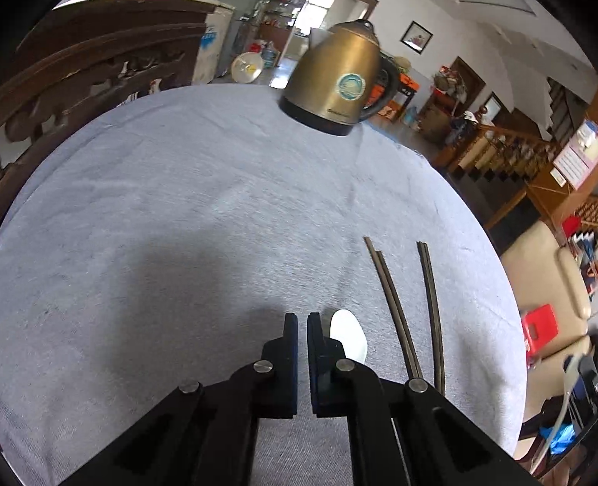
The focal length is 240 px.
Going straight from the surface at <309, 416> to the surface at <380, 275> covers 139 millimeters.
Along the camera's viewing axis, the surface at <309, 416> is 115 millimeters out.
Of the surface at <380, 275> and the surface at <235, 360>, the camera is closer to the surface at <235, 360>.
The surface at <308, 70> appears at a camera distance of 305 millimeters.
Seen from the camera, the surface at <247, 212> lies at a depth of 195 millimeters.
Comparing the surface at <153, 249> and the surface at <244, 165>, the more distant object is the surface at <244, 165>.
